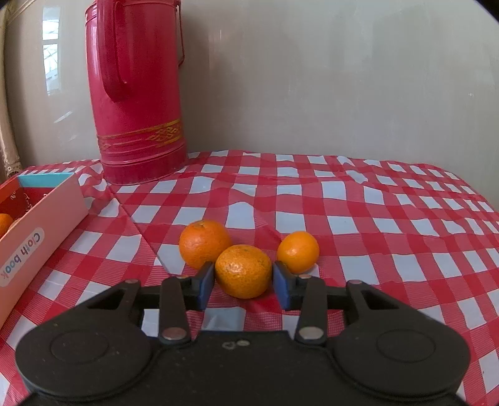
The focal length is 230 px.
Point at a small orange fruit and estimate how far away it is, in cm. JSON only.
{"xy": [243, 268], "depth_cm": 12.6}
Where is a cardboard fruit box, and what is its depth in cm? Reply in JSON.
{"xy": [47, 203], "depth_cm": 17.5}
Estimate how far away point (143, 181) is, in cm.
31.2
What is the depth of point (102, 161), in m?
0.31
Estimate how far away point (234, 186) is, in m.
0.29
